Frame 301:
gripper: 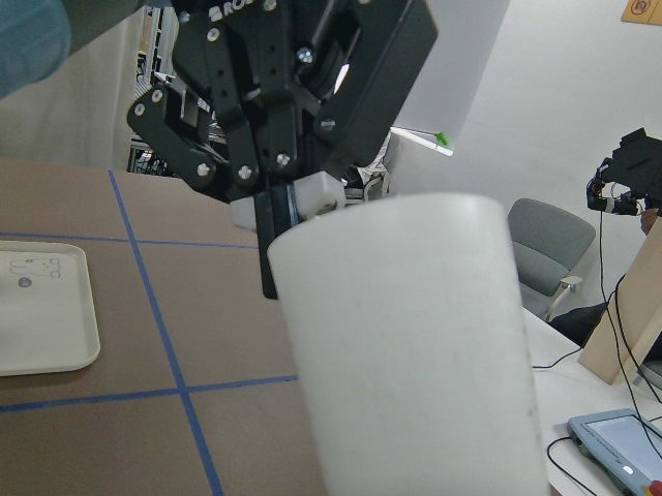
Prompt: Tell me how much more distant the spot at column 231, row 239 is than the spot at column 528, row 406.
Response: By about 872 millimeters.

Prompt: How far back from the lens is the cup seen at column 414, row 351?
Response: It's roughly 127 millimeters from the lens.

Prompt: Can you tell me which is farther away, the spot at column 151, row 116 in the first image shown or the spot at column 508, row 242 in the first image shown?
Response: That would be the spot at column 151, row 116 in the first image shown.

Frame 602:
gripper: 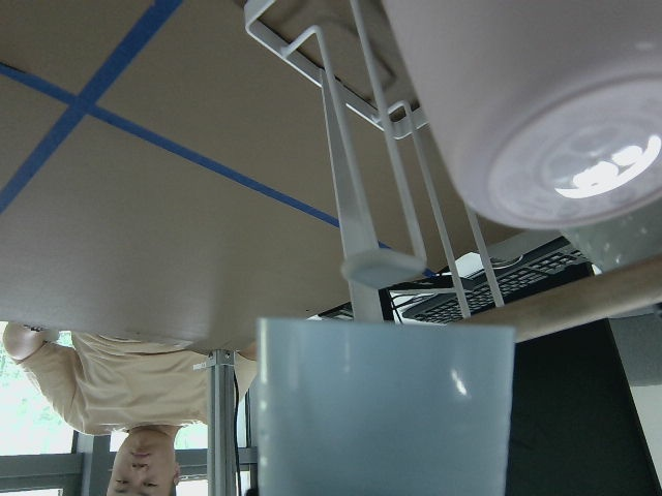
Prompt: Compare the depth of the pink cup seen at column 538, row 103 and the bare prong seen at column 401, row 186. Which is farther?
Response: That's the bare prong.

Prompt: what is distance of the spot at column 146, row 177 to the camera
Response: Close to 345 millimeters.

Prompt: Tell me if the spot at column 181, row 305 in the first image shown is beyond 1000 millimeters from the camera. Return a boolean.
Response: false

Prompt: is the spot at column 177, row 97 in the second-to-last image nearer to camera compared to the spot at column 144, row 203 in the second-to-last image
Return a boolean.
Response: true

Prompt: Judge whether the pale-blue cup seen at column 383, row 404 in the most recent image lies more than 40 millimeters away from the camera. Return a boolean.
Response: true

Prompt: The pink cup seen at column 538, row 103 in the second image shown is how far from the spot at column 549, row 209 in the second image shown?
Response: About 34 millimeters apart.

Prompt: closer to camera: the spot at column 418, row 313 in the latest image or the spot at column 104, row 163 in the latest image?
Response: The spot at column 104, row 163 in the latest image is nearer the lens.

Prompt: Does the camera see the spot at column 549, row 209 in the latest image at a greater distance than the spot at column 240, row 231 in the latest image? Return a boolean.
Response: false

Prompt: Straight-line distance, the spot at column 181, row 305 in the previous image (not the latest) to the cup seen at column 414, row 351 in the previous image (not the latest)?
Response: It comes to 656 millimeters.

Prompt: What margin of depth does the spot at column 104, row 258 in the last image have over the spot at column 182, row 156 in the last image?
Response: The gap is 120 millimeters.

